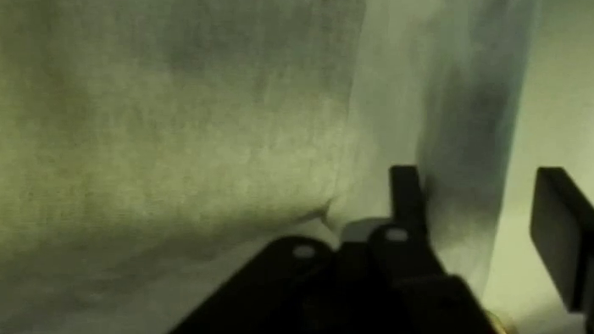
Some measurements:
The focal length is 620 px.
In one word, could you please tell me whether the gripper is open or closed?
Open
in the picture how much farther away the spot at pixel x=124, y=168 is than the spot at pixel x=459, y=18
No need to be exact. Don't use digits.
Six centimetres.
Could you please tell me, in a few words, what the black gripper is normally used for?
Grasping and moving objects
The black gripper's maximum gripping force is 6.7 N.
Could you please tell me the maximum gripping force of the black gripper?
The black gripper's maximum gripping force is 6.7 N.
Give the range difference of the spot at pixel x=526, y=202 relative to the spot at pixel x=489, y=230. No need to be exact. Don't use digits.
Ten centimetres.
Depth of the point near x=156, y=90 from the viewer? No need to be exact. Don't use digits.
Eighteen centimetres.
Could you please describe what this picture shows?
A black robotic gripper is seen close up against pale, creased, fabric-like material in dim, yellowish-green light.
